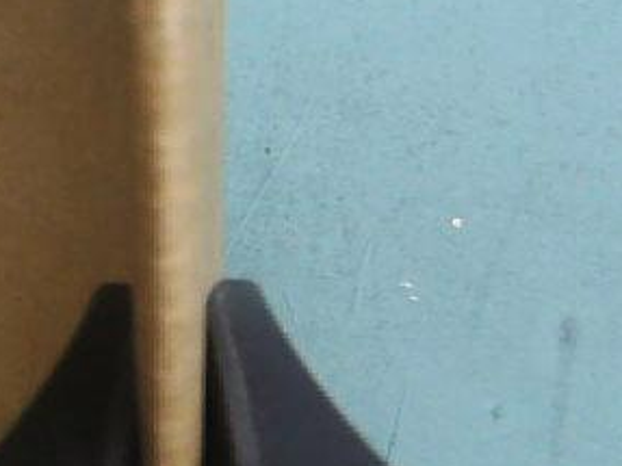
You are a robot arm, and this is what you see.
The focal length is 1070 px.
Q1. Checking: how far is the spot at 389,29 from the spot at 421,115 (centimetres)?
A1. 4 cm

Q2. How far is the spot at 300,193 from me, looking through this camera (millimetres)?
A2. 389 mm

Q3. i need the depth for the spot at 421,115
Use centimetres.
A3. 40 cm

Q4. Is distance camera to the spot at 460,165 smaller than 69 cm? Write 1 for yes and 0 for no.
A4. 1

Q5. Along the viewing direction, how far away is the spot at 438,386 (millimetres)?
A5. 385 mm

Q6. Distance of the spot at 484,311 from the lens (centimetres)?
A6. 39 cm

